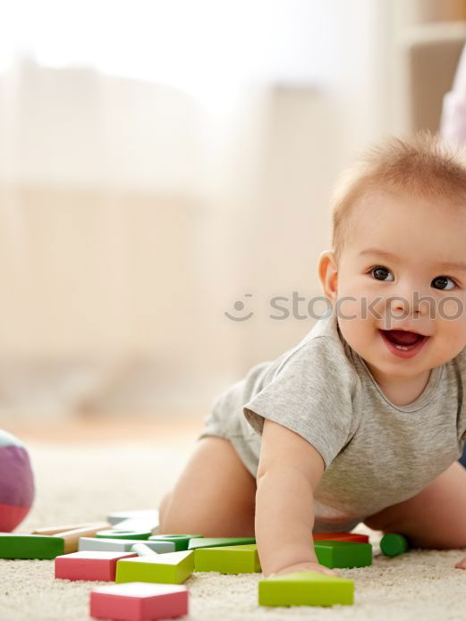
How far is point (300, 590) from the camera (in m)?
1.64
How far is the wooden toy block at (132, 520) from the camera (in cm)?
195.3
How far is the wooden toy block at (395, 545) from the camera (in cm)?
184.8
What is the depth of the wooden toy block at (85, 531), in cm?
185.8
